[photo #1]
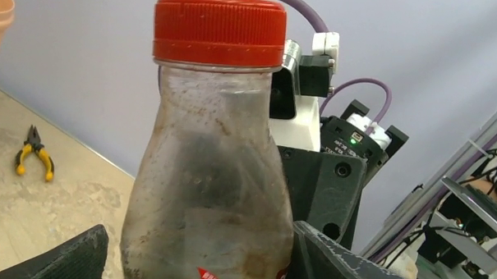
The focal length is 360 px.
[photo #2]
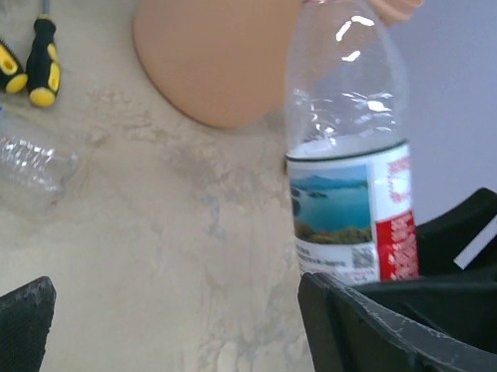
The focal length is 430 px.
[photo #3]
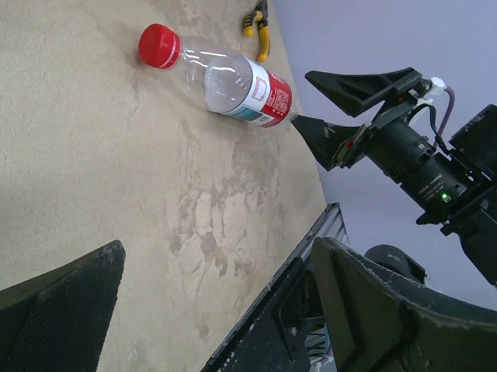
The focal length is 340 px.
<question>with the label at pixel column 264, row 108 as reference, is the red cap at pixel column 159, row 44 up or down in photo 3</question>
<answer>up</answer>
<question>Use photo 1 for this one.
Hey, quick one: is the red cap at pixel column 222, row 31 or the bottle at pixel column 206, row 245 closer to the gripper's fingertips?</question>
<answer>the bottle</answer>
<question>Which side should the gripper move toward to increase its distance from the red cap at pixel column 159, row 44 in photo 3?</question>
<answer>right</answer>
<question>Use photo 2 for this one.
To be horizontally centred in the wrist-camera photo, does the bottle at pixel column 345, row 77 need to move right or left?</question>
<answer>left</answer>
